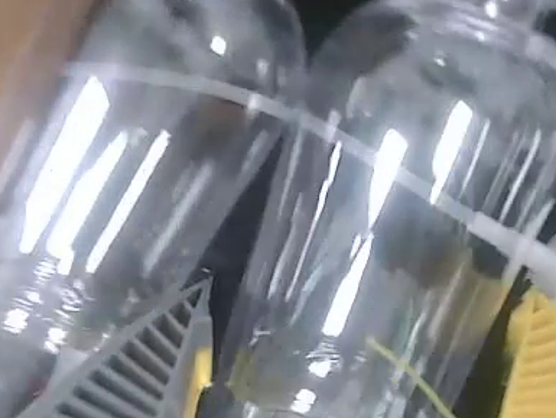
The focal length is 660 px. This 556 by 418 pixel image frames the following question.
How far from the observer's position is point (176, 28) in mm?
111

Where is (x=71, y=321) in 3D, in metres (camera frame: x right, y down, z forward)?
(-0.038, 0.021, 0.121)

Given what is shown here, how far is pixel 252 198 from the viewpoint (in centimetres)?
14.1

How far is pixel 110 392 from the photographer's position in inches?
3.88

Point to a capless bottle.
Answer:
(422, 201)

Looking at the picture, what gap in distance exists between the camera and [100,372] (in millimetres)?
101

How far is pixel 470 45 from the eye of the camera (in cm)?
10.4

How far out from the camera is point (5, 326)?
11.8 centimetres

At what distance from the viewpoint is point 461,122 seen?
0.334ft

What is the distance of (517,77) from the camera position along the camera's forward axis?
0.104m

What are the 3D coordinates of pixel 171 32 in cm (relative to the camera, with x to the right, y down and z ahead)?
(-1.8, -3.0, 11.0)
